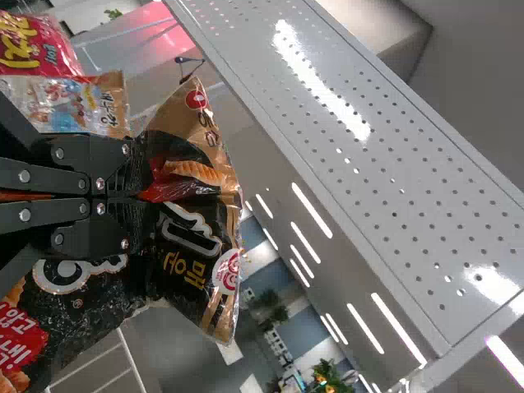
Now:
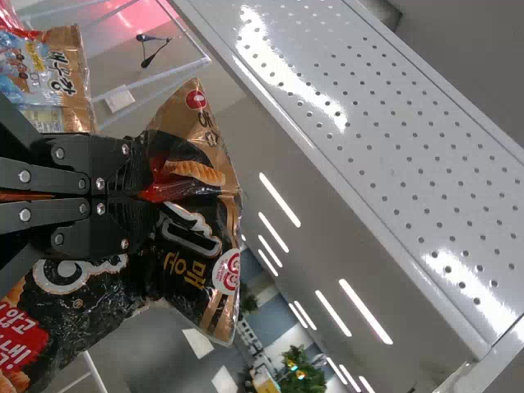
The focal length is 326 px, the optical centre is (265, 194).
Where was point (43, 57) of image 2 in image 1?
[96, 98]
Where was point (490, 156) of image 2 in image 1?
[469, 179]
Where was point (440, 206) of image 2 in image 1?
[417, 223]
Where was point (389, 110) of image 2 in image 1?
[378, 137]
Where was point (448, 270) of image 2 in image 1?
[419, 279]
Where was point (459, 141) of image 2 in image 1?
[441, 164]
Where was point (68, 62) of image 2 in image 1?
[114, 101]
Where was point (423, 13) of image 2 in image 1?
[455, 27]
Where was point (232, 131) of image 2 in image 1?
[263, 144]
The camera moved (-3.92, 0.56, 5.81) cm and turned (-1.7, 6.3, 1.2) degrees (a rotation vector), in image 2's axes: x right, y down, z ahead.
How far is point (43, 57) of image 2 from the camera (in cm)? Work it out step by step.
Match in image 1: (96, 98)
Lens distortion: small
Without the rotation = (96, 98) rotated by (1.7, -6.3, -1.2) degrees = (43, 85)
Shift in y = 85 − 57 = 28 px
Pixels from centre = 85 − 194 = -109 px
Depth = (focal length × move down − pixels from centre × move ahead) / shift = (326 × 0.56 − (-109) × 5.81) / 28 = (182.56 − (-633.29)) / 28 = 815.85 / 28 = 29.1 cm
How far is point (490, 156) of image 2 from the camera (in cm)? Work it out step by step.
Match in image 1: (469, 179)
Lens distortion: small
Without the rotation = (469, 179) rotated by (1.7, -6.3, -1.2) degrees = (422, 167)
Shift in x = 422 − 490 = -68 px
Pixels from centre = 422 − 265 = 157 px
Depth = (focal length × move right − pixels from centre × move ahead) / shift = (326 × (-3.92) − 157 × 5.81) / (-68) = (-1277.92 − 912.17) / (-68) = -2190.09 / (-68) = 32.2 cm
